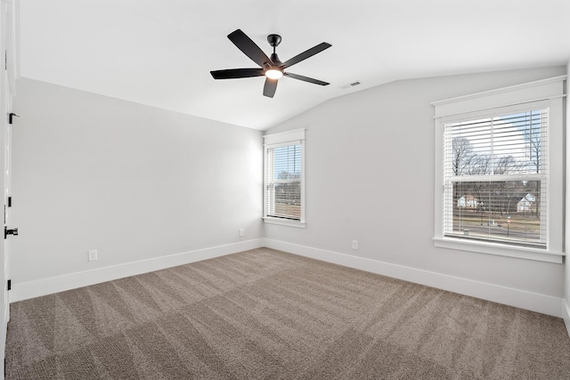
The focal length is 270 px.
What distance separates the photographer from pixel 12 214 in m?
2.81

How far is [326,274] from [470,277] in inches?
66.2

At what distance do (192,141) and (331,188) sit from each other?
2.33 metres

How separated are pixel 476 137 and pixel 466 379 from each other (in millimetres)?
2441

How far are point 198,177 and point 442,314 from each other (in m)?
3.69

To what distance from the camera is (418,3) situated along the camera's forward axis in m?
1.93

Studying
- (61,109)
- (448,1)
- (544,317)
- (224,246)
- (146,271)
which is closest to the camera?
(448,1)

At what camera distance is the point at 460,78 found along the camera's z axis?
313cm

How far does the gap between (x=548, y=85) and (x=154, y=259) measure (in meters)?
4.99

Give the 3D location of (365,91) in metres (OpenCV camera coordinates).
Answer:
(1.17, -1.43, 3.92)

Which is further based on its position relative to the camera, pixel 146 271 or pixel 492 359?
pixel 146 271

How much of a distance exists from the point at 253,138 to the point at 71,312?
3.69 metres

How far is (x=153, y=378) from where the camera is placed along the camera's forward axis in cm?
174

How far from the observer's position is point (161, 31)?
2350mm

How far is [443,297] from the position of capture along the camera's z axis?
3.00 meters

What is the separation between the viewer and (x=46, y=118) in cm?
301

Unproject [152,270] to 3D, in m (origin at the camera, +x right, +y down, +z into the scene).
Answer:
(-1.87, 1.13, 3.83)

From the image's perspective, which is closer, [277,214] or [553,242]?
[553,242]

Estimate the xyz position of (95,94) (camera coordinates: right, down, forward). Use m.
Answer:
(-2.35, -1.18, 3.36)

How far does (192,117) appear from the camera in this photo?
169 inches

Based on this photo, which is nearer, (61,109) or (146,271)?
(61,109)

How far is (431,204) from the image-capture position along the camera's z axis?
10.9 ft

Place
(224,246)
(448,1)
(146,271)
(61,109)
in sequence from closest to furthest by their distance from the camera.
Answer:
1. (448,1)
2. (61,109)
3. (146,271)
4. (224,246)
